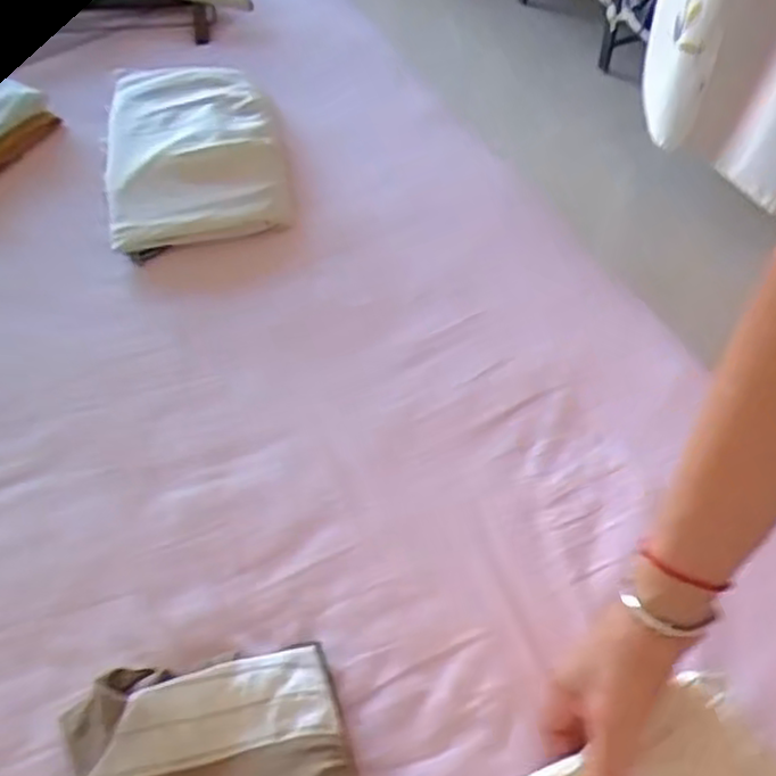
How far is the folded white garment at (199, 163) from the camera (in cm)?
81.7
